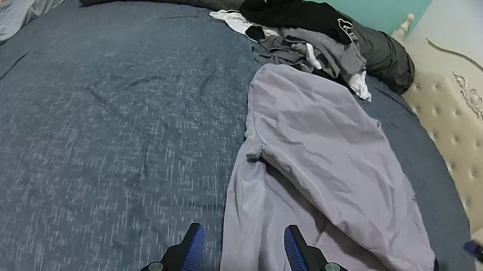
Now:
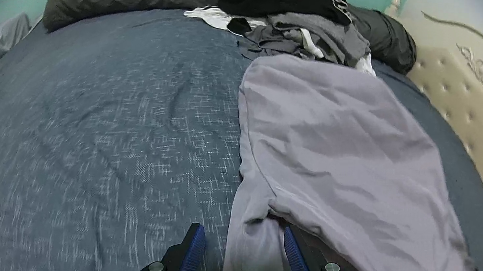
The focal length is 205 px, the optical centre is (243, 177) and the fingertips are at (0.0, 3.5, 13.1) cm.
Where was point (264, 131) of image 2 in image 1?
[263, 113]
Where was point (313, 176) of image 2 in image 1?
[292, 144]
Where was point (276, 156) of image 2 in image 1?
[269, 129]
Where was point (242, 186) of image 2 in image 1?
[245, 143]
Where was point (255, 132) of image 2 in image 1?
[257, 112]
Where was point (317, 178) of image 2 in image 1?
[294, 145]
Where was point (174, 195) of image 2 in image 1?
[200, 142]
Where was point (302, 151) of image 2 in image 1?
[287, 128]
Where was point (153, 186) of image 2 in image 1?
[187, 135]
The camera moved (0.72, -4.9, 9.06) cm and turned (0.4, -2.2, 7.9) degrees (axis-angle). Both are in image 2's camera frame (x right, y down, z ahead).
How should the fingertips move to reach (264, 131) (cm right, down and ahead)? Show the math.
In image 1: (263, 113)
Lens distortion: too large to triangulate
Estimated depth ≈ 18.7 cm
Right of the camera = (x - centre x) × depth / focal length = (264 - 243) × 18.7 / 205 = 1.9 cm
Down from the camera = (y - centre y) × depth / focal length = (131 - 177) × 18.7 / 205 = -4.2 cm
Offset = (right, down, depth) - fingertips = (1.9, -4.2, 18.7) - (0.0, 3.5, 13.1) = (1.9, -7.7, 5.6) cm
Would the fingertips close on that exact spot? no
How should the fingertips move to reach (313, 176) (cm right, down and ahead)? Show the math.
In image 1: (292, 144)
Lens distortion: small
Corrected for the turn = (292, 144) rotated by (-0.4, 2.2, -7.9) degrees = (295, 138)
Disparity in y = 138 - 176 = -38 px
Pixels from centre = 138 - 177 = -39 px
Depth = (focal length × move down - pixels from centre × move ahead) / disparity = (205 × (-4.9) - (-39) × 9.06) / (-38) = (-1004.5 - (-353.34)) / (-38) = -651.16 / (-38) = 17.1 cm
Right of the camera ≈ 6.1 cm
Down from the camera ≈ -0.1 cm
Offset = (right, down, depth) - fingertips = (6.1, -0.1, 17.1) - (0.0, 3.5, 13.1) = (6.1, -3.6, 4.0) cm
Would the fingertips close on that exact spot? no
